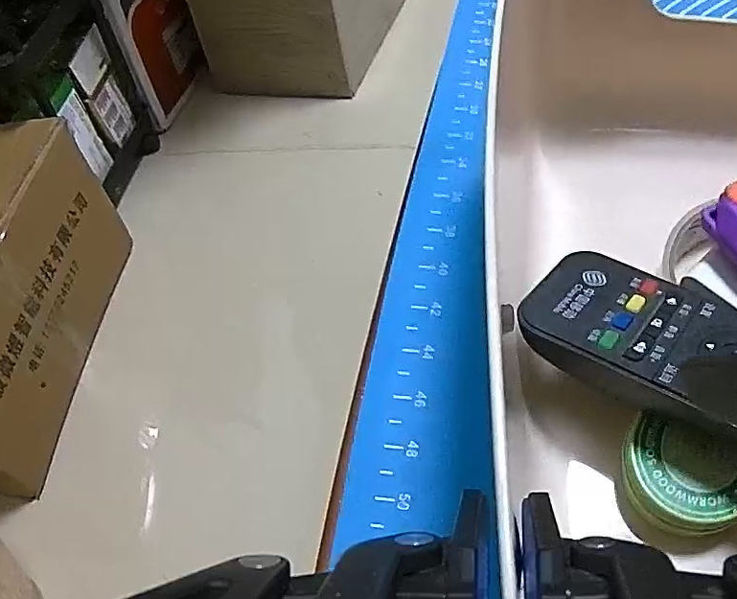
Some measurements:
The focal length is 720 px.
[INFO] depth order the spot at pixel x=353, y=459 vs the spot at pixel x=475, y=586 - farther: The spot at pixel x=353, y=459.
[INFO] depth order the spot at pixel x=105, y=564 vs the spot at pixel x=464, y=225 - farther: The spot at pixel x=105, y=564.
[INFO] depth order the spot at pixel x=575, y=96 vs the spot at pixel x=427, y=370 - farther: The spot at pixel x=575, y=96.
